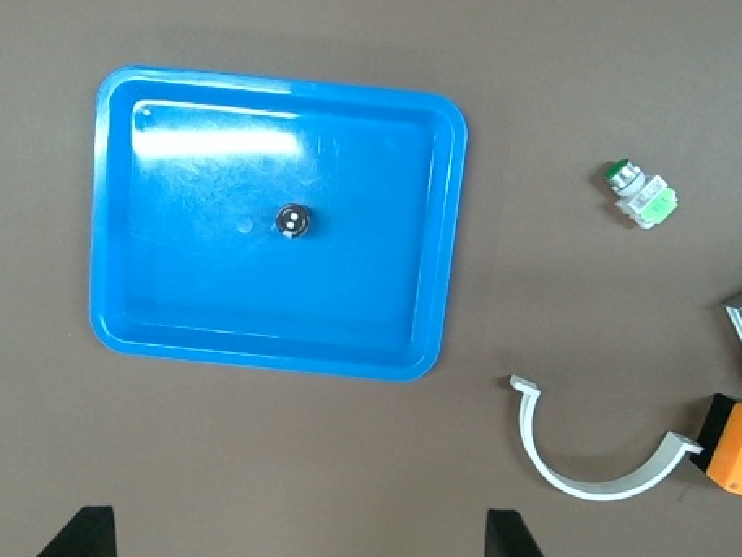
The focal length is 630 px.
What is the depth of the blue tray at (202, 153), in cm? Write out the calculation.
True size ~ 33.0 cm
Opposite edges: (92, 206), (453, 240)
Size in the image = sqrt((453 - 92)**2 + (240 - 206)**2) = 363 px
Distance = focal length * true size / size in the image = 630 * 33.0 / 363 = 57.3 cm
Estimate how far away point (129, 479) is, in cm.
65.1
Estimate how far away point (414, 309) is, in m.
0.612
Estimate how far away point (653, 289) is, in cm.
60.8
